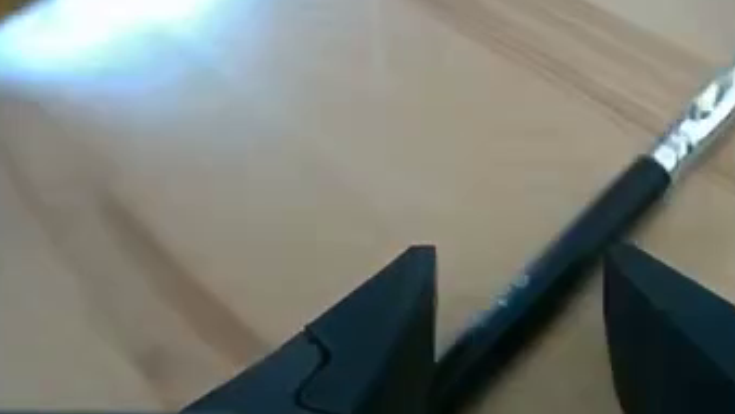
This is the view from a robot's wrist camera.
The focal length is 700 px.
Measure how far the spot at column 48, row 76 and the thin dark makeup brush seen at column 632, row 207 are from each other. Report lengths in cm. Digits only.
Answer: 15.1
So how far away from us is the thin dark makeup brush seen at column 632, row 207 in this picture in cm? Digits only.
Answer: 12.1
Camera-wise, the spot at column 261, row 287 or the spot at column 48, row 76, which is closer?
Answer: spot at column 261, row 287
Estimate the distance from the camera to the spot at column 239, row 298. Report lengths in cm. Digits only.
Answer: 13.5
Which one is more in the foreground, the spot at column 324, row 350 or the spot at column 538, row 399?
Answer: spot at column 324, row 350
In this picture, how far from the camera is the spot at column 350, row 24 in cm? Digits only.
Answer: 17.6
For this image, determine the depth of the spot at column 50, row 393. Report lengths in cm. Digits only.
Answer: 13.2
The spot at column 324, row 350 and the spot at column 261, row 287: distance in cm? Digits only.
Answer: 6.5
